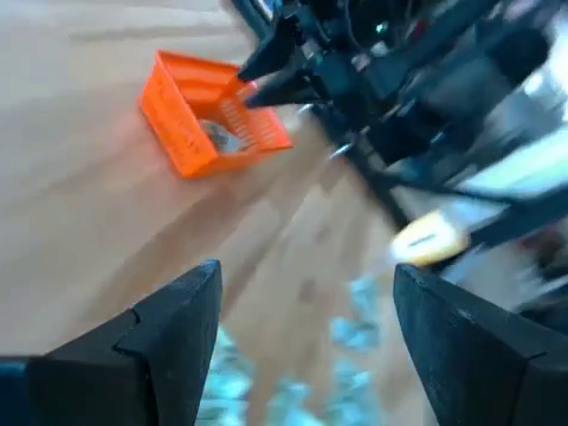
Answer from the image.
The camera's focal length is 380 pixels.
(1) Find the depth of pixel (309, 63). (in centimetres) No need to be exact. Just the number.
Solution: 32
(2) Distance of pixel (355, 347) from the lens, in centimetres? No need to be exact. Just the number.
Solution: 44
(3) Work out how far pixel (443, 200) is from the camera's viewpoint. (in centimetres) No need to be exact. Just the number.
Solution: 78
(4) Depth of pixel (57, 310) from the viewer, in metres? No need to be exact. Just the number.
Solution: 0.22
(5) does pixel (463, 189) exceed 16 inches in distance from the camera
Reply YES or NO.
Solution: YES
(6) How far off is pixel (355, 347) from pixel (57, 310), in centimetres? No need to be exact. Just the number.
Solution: 32
